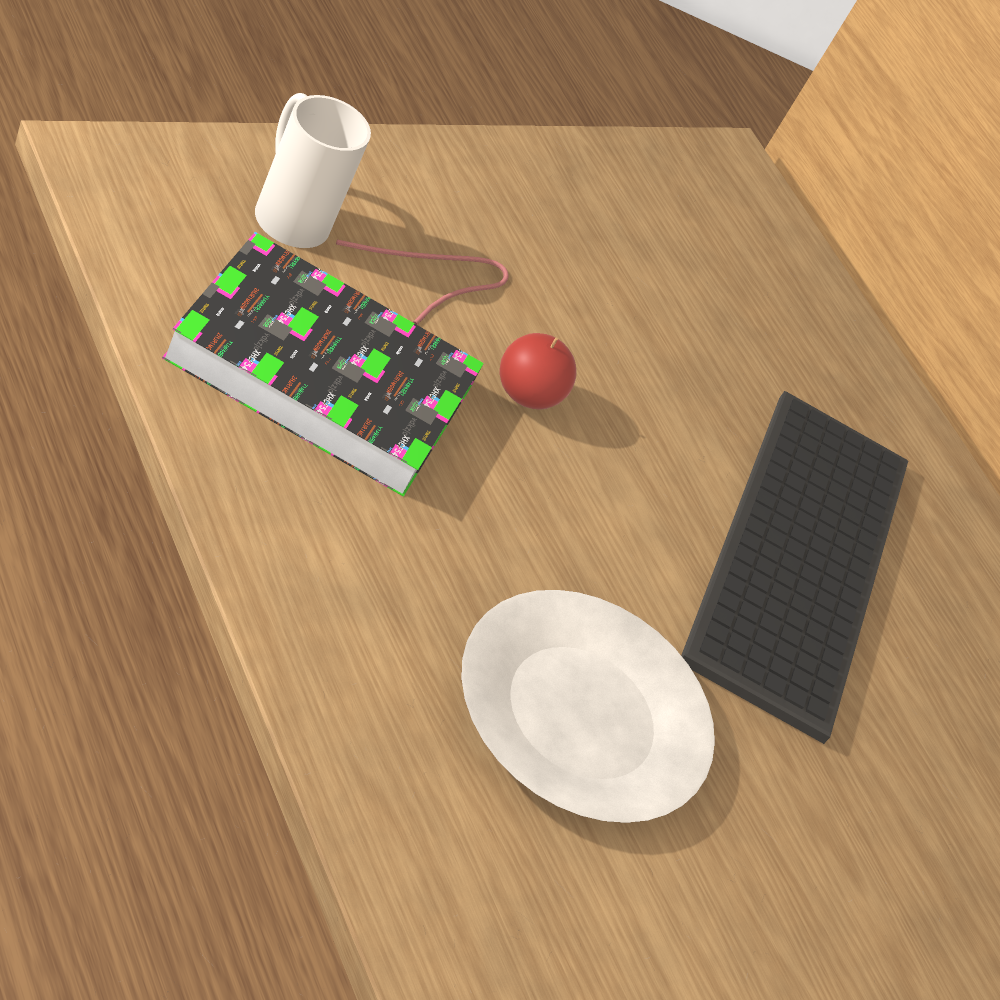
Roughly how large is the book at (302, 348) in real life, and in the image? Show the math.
Actual size ≈ 21.6 cm
Edges: (204, 292), (443, 430)
Size in the image = √((443 − 204)² + (430 − 292)²) = 276 px
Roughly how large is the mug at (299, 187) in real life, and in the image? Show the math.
Actual size ≈ 12.9 cm
Edges: (277, 240), (337, 99)
Size in the image = √((337 − 277)² + (240 − 99)²) = 153 px
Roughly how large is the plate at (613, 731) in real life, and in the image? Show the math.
Actual size ≈ 20.1 cm
Edges: (491, 609), (684, 802)
Size in the image = √((684 − 491)² + (802 − 609)²) = 273 px
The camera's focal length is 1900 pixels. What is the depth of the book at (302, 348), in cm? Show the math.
Depth = focal length × actual size ÷ size in the image = 1900 × 21.6 ÷ 276 = 148.7 cm
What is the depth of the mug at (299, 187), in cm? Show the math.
Depth = focal length × actual size ÷ size in the image = 1900 × 12.9 ÷ 153 = 160.2 cm
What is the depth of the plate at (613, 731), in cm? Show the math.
Depth = focal length × actual size ÷ size in the image = 1900 × 20.1 ÷ 273 = 139.9 cm
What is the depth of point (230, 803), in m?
2.299
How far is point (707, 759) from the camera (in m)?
1.401
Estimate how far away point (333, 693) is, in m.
1.333
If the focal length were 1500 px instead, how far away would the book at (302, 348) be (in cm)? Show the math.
Depth = focal length × actual size ÷ size in the image = 1500 × 21.6 ÷ 276 = 117.4 cm
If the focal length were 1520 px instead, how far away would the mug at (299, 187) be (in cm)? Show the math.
Depth = focal length × actual size ÷ size in the image = 1520 × 12.9 ÷ 153 = 128.2 cm
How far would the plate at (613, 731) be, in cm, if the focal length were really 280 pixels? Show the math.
Depth = focal length × actual size ÷ size in the image = 280 × 20.1 ÷ 273 = 20.6 cm
